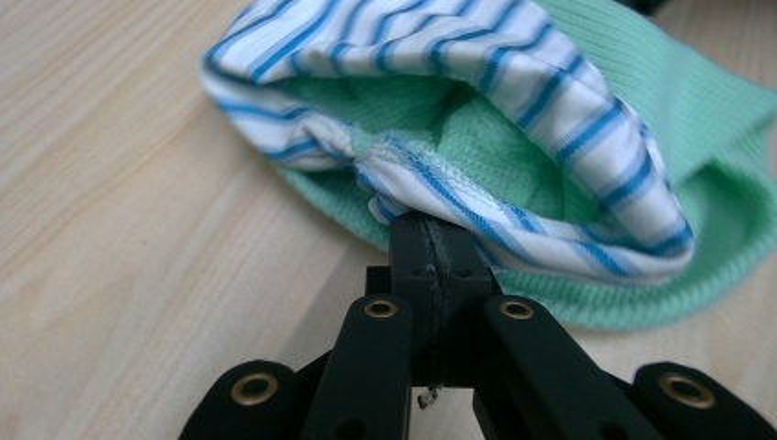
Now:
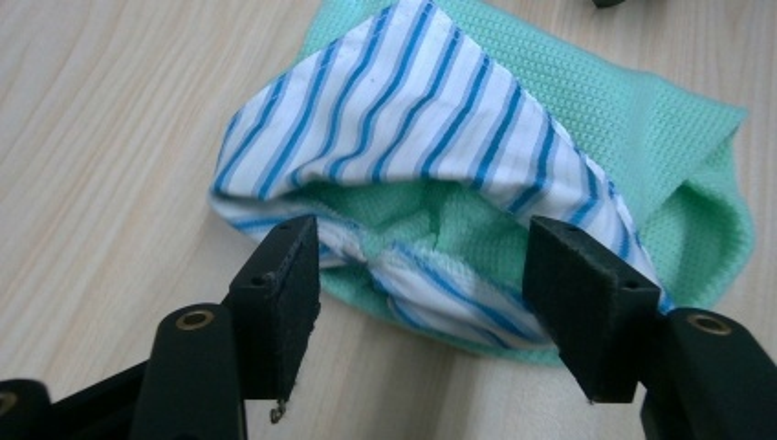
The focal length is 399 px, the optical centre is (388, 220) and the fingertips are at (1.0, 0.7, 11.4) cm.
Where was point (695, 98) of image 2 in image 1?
[731, 75]
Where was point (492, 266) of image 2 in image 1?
[495, 187]
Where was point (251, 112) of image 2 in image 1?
[266, 5]
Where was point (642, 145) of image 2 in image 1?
[674, 106]
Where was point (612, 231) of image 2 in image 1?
[633, 151]
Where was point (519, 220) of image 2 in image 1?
[531, 134]
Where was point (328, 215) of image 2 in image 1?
[324, 112]
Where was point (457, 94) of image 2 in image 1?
[483, 17]
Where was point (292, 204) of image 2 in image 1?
[288, 100]
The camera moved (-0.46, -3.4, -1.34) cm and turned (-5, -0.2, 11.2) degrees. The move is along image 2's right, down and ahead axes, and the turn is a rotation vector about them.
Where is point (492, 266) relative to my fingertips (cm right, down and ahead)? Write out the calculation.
Match in image 1: (495, 187)
Lens distortion: small
With the camera's turn undone = (495, 187) rotated by (5, 0.2, -11.2) degrees = (486, 131)
Parallax in y = 131 - 266 = -135 px
Pixels from centre = 131 - 220 = -89 px
Depth = (focal length * move down - pixels from centre * move ahead) / parallax = (399 * (-3.4) - (-89) * (-1.34)) / (-135) = (-1356.6 - 119.26) / (-135) = -1475.86 / (-135) = 10.9 cm
Right of the camera = (x - centre x) * depth / focal length = (492 - 388) * 10.9 / 399 = 2.8 cm
Down from the camera = (y - centre y) * depth / focal length = (266 - 220) * 10.9 / 399 = 1.3 cm
From the fingertips = (right, down, depth) - fingertips = (2.8, 1.3, 10.9) - (1.0, 0.7, 11.4) = (1.8, 0.6, -0.5) cm
Between the fingers? yes
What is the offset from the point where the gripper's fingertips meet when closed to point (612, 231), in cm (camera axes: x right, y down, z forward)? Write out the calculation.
Match in image 1: (633, 151)
Lens distortion: small
With the camera's turn undone = (633, 151) rotated by (5, 0.2, -11.2) degrees = (619, 66)
Parallax in y = 66 - 231 = -165 px
Pixels from centre = 66 - 220 = -154 px
Depth = (focal length * move down - pixels from centre * move ahead) / parallax = (399 * (-3.4) - (-154) * (-1.34)) / (-165) = (-1356.6 - 206.36) / (-165) = -1562.96 / (-165) = 9.5 cm
Right of the camera = (x - centre x) * depth / focal length = (612 - 388) * 9.5 / 399 = 5.3 cm
Down from the camera = (y - centre y) * depth / focal length = (231 - 220) * 9.5 / 399 = 0.3 cm
From the fingertips = (right, down, depth) - fingertips = (5.3, 0.3, 9.5) - (1.0, 0.7, 11.4) = (4.3, -0.4, -1.9) cm
Between the fingers? maybe
